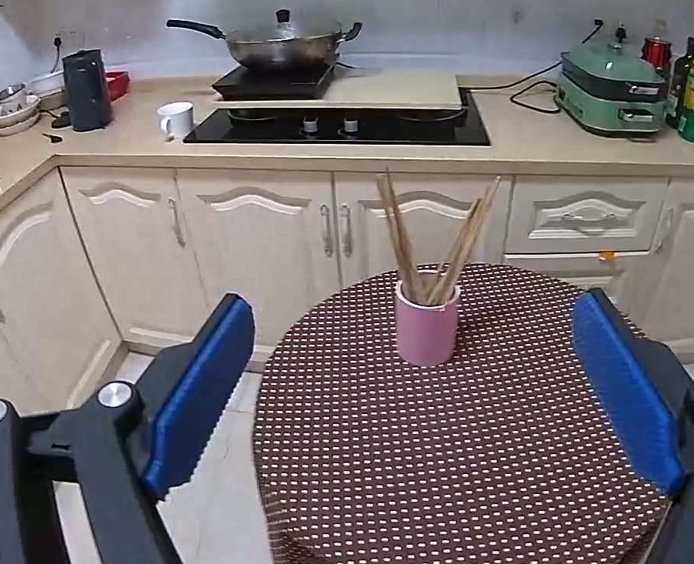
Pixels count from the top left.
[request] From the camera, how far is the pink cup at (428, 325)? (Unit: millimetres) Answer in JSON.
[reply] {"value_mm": 580}
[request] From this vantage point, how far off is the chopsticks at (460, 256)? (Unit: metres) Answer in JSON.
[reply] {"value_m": 0.589}
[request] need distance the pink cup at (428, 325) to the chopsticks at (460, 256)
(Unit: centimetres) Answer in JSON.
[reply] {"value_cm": 9.6}
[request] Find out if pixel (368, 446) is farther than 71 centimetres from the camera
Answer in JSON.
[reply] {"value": false}
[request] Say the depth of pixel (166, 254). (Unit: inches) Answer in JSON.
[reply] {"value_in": 48.6}
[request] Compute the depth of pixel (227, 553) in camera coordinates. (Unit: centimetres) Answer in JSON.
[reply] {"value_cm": 103.6}
